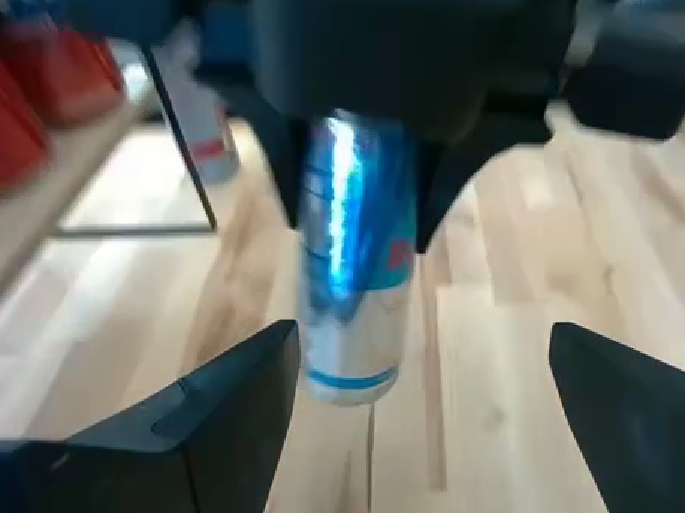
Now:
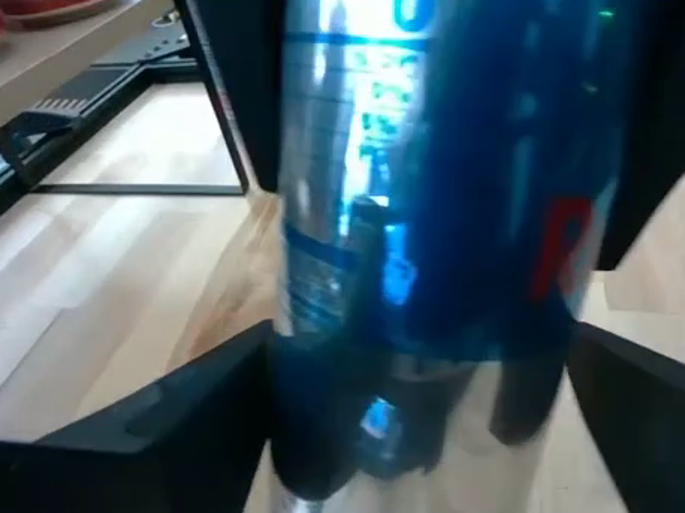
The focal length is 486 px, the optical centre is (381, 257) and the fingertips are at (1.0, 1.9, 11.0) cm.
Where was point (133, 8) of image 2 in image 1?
[131, 102]
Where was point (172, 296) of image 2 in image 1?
[170, 323]
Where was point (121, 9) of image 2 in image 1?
[123, 105]
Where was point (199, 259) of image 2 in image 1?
[186, 291]
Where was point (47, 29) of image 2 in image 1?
[74, 127]
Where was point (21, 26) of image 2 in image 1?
[53, 128]
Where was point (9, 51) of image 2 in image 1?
[54, 154]
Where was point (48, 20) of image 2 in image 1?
[74, 121]
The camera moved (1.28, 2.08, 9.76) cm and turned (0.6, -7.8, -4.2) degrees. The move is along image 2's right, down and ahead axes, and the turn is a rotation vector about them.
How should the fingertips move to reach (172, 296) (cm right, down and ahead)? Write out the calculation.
Same point in image 1: (170, 323)
Lens distortion: small
Without the rotation = (170, 323) rotated by (-0.6, 7.8, 4.2) degrees = (240, 312)
Parallax in x = 240 - 172 = 68 px
Pixels from centre = 240 - 381 = -141 px
Depth = (focal length * move right - pixels from centre * move ahead) / parallax = (486 * 1.28 - (-141) * 9.76) / 68 = (622.08 - (-1376.16)) / 68 = 1998.24 / 68 = 29.4 cm
Right of the camera = (x - centre x) * depth / focal length = (172 - 381) * 29.4 / 486 = -12.6 cm
Down from the camera = (y - centre y) * depth / focal length = (296 - 257) * 29.4 / 486 = 2.4 cm
From the fingertips = (right, down, depth) - fingertips = (-12.6, 2.4, 29.4) - (1.0, 1.9, 11.0) = (-13.6, 0.5, 18.4) cm
Between the fingers? no
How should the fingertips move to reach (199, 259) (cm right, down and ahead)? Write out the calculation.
Same point in image 1: (186, 291)
Lens distortion: small
Without the rotation = (186, 291) rotated by (-0.6, 7.8, 4.2) degrees = (257, 283)
Parallax in x = 257 - 199 = 58 px
Pixels from centre = 257 - 381 = -124 px
Depth = (focal length * move right - pixels from centre * move ahead) / parallax = (486 * 1.28 - (-124) * 9.76) / 58 = (622.08 - (-1210.24)) / 58 = 1832.32 / 58 = 31.6 cm
Right of the camera = (x - centre x) * depth / focal length = (199 - 381) * 31.6 / 486 = -11.8 cm
Down from the camera = (y - centre y) * depth / focal length = (259 - 257) * 31.6 / 486 = 0.1 cm
From the fingertips = (right, down, depth) - fingertips = (-11.8, 0.1, 31.6) - (1.0, 1.9, 11.0) = (-12.8, -1.8, 20.6) cm
Between the fingers? no
